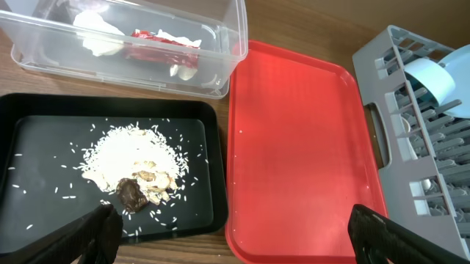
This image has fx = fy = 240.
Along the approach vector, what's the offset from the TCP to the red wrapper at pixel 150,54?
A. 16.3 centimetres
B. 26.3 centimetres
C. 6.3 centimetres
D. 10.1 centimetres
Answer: B. 26.3 centimetres
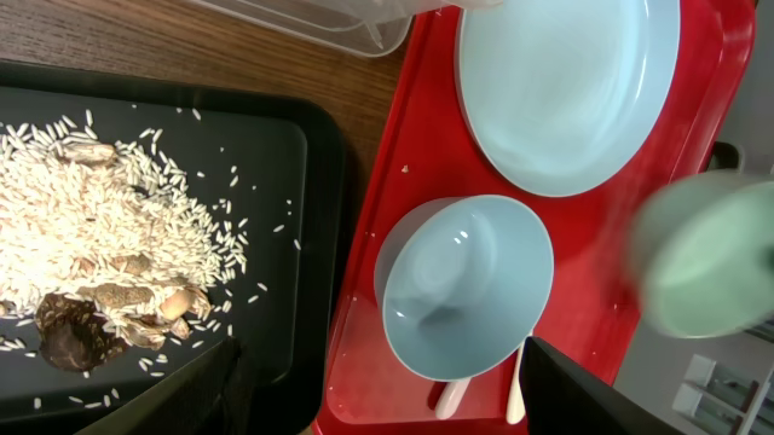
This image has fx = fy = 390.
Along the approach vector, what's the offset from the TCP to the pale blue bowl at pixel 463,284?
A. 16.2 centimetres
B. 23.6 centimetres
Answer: A. 16.2 centimetres
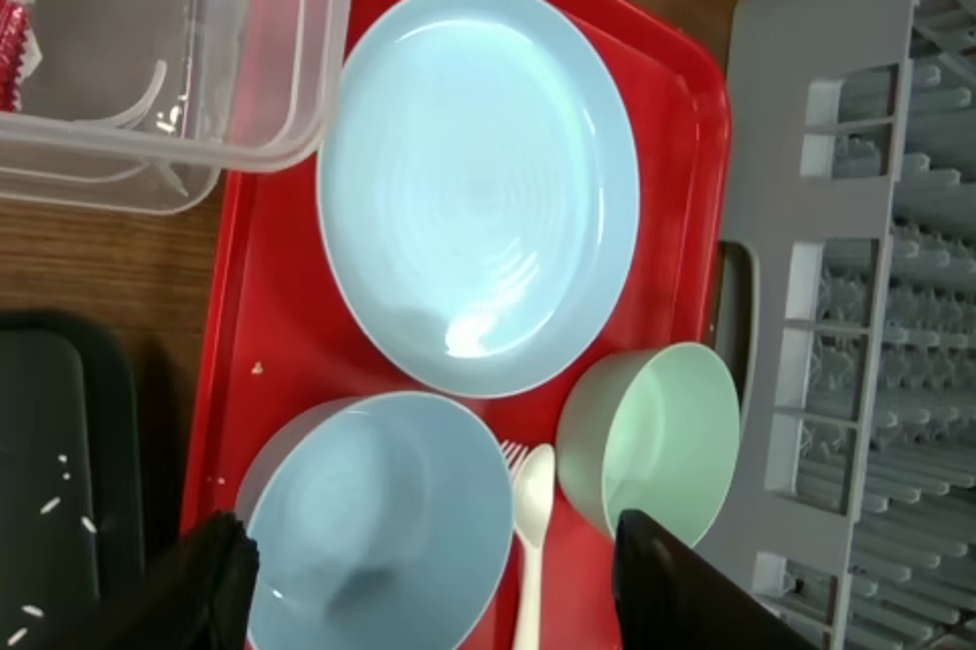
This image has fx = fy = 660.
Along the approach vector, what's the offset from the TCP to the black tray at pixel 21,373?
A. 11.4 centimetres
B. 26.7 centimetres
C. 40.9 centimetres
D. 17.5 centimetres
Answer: A. 11.4 centimetres
